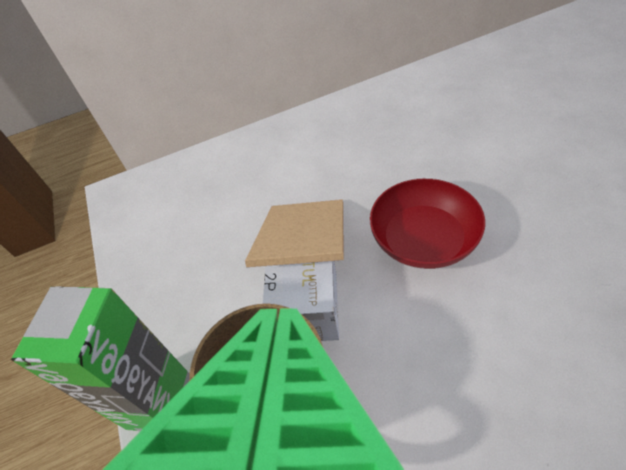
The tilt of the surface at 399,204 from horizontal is 48 degrees.
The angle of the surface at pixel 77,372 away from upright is 0 degrees.
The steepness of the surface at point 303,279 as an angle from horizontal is 0 degrees.
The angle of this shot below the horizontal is 50 degrees.
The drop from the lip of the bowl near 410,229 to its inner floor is 0.8 inches.
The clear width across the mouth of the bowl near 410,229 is 3.3 inches.
